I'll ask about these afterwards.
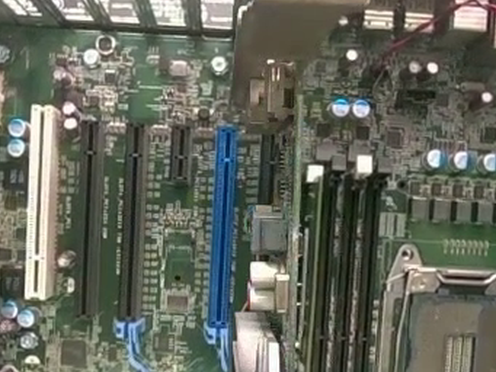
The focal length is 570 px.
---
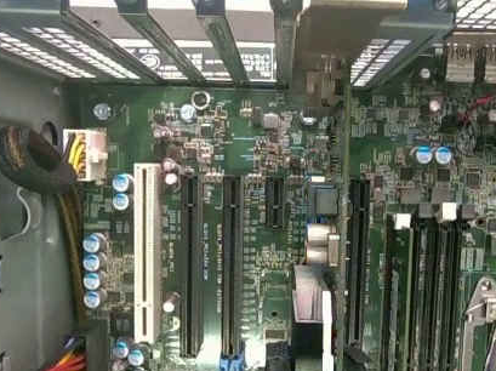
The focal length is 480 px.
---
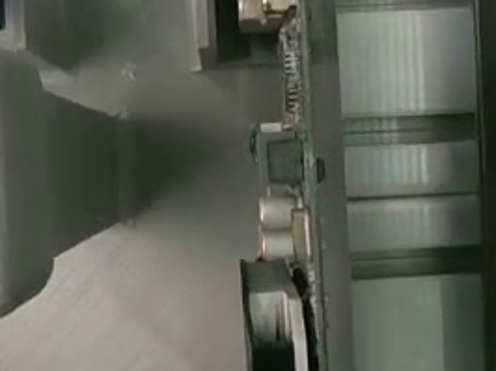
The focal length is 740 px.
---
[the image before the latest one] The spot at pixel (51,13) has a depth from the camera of 13 cm.
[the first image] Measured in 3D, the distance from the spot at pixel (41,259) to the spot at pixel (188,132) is 9 cm.
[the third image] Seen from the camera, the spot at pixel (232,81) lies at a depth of 21 cm.
